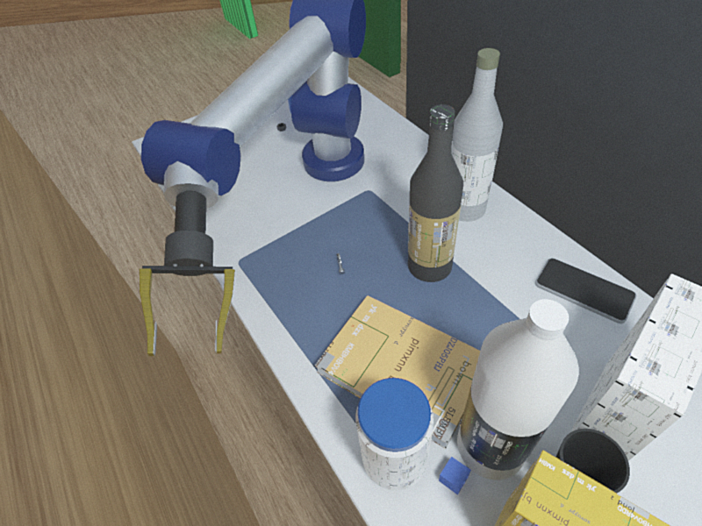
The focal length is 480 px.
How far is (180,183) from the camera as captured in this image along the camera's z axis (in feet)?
2.191

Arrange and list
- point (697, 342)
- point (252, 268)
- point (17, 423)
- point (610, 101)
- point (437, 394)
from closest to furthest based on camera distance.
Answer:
point (17, 423) < point (697, 342) < point (437, 394) < point (252, 268) < point (610, 101)

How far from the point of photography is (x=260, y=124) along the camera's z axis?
76.6cm

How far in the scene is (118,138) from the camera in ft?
8.485

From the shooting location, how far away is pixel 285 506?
1356 millimetres

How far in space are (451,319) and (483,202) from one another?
0.237 metres

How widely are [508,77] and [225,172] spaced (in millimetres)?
772

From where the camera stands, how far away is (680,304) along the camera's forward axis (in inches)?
19.50

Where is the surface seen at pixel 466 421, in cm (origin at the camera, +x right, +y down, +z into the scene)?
(13.3, 18.3, 55.2)

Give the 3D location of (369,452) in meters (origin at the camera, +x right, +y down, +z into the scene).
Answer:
(0.020, 0.205, 0.515)

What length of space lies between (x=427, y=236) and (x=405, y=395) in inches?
10.85

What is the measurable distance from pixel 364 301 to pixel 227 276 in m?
0.220

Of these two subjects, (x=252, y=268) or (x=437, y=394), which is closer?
(x=437, y=394)

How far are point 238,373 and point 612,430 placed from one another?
4.331 feet

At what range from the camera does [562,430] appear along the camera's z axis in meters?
0.632

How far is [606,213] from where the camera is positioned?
1.093 m

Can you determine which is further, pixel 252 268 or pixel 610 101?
pixel 610 101

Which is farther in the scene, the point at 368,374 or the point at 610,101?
the point at 610,101

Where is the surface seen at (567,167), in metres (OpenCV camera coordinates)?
(0.510, -0.225, 1.127)

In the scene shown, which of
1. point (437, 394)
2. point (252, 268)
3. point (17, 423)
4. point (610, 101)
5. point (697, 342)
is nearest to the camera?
point (17, 423)

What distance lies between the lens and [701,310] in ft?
1.604

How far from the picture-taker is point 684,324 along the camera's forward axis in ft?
1.576

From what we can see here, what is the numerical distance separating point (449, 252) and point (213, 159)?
382 millimetres
